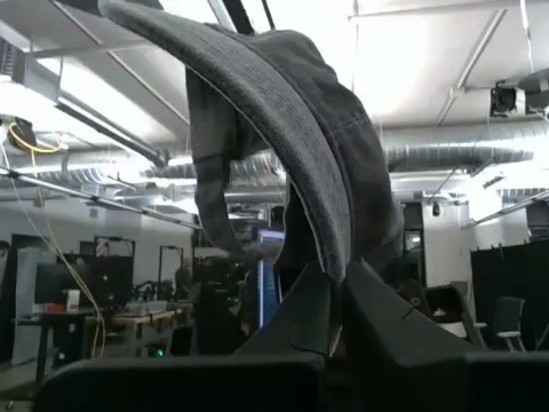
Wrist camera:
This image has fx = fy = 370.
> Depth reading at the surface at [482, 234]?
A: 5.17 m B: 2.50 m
A
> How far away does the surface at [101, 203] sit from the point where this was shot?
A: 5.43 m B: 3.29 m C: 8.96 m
A
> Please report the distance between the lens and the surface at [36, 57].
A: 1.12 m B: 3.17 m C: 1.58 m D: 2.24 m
B
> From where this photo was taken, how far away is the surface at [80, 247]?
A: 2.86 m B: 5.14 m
B
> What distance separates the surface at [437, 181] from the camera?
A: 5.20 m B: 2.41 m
A
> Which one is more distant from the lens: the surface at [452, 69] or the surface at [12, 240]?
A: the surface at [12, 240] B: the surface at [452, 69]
A
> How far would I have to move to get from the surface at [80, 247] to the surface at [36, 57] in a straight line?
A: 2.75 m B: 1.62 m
A
